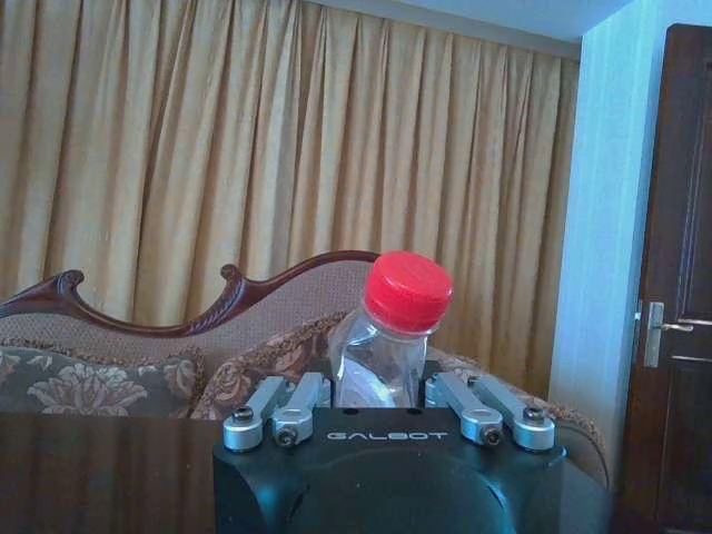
How far off is the spot at (339, 43) from whoever took this picture?

Approximately 2.29 metres.

hey which is further back, the spot at (112, 166) or the spot at (643, 164)

The spot at (112, 166).

The spot at (224, 116) — depth?

Approximately 2.18 metres.

distance from camera to the spot at (581, 369)?

Approximately 1.89 metres.

Give me the range from the camera to the spot at (638, 223).

Approximately 1.67 metres.

What distance is the spot at (673, 450) from the camera at?

Approximately 1.58 metres.

How far is the spot at (673, 450) to the spot at (581, 369)?

Approximately 0.42 metres.

need distance the spot at (112, 166) to the spot at (339, 43)

Approximately 1.31 metres.

